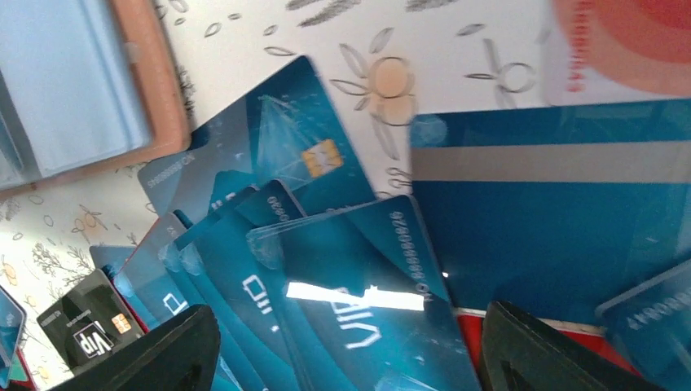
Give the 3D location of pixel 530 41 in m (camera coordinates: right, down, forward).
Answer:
(0.040, -0.034, 0.075)

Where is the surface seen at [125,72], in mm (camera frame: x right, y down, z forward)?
(-70, -40, 109)

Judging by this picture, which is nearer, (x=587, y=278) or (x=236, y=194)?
(x=587, y=278)

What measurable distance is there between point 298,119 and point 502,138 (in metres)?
0.055

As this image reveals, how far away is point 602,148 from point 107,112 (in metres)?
0.142

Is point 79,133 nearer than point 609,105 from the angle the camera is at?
No

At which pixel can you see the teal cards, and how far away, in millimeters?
[367,277], 104 millimeters

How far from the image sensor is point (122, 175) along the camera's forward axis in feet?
0.447

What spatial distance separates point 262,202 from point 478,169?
66 millimetres

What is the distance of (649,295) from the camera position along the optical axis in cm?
7.9

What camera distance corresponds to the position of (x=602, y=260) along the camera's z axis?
0.081m

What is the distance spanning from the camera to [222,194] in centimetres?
11.9

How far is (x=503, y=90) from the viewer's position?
0.262 ft

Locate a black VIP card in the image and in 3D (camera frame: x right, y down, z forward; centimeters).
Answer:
(90, 330), at (-12.9, 6.6, 17.4)

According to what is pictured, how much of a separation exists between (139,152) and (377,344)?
4.04 inches

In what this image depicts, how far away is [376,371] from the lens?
111mm

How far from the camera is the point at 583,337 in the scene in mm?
87

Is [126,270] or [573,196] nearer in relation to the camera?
[573,196]

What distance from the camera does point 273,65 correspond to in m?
0.100
